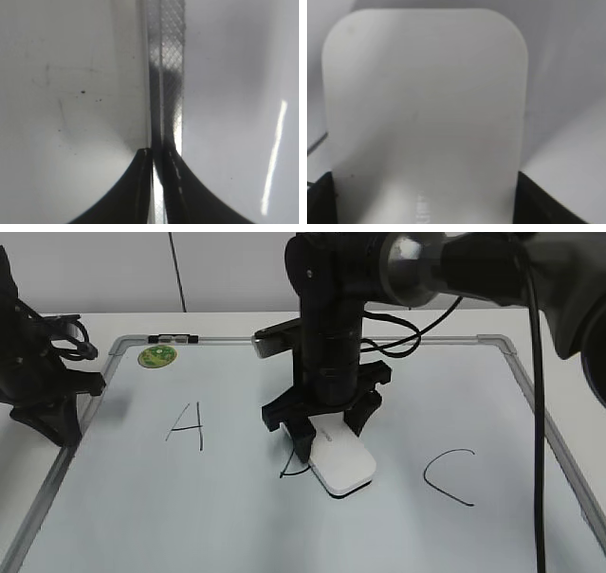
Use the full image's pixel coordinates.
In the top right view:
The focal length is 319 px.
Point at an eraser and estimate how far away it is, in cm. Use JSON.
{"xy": [424, 131], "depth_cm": 10.4}
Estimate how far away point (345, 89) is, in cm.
9.9
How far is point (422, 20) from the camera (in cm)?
9.3
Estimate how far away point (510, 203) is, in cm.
10.8
